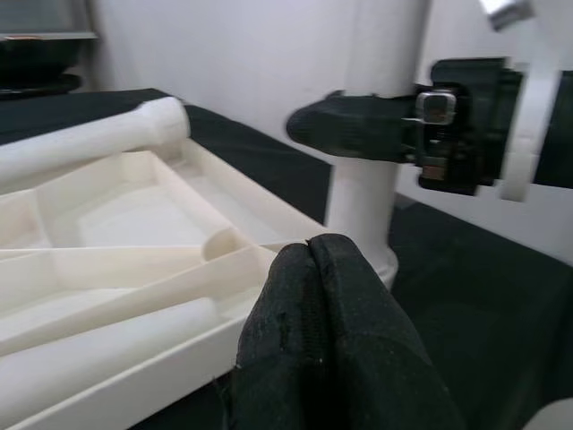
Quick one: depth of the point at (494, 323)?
28.1 centimetres
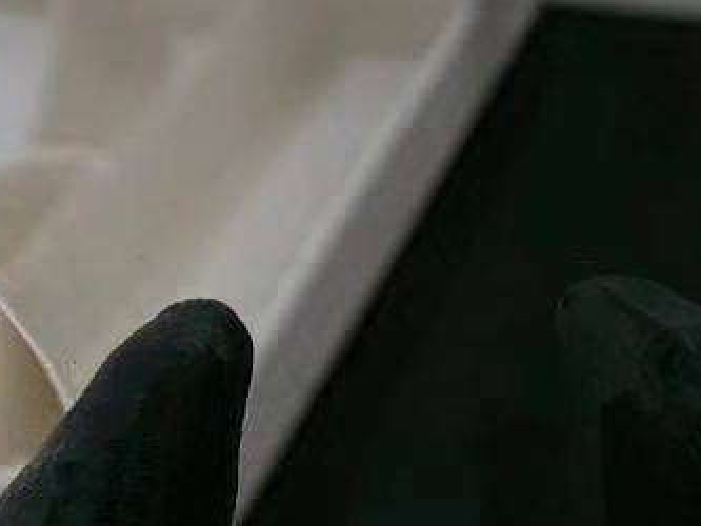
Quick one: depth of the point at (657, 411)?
7.4 centimetres
